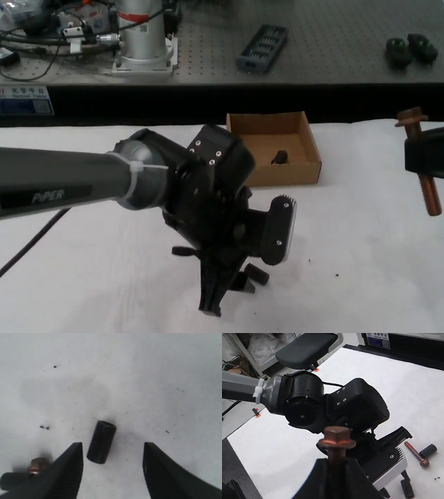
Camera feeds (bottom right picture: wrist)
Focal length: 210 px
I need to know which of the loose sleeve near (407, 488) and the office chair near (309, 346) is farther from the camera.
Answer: The office chair
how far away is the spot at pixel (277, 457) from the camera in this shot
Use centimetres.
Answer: ~60.4 centimetres
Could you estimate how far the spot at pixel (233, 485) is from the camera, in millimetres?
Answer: ~583 millimetres
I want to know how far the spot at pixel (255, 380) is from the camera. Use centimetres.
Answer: ~30.4 centimetres
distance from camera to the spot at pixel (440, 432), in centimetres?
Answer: ~48.2 centimetres
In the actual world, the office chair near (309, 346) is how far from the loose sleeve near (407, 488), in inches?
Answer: ~56.8 inches
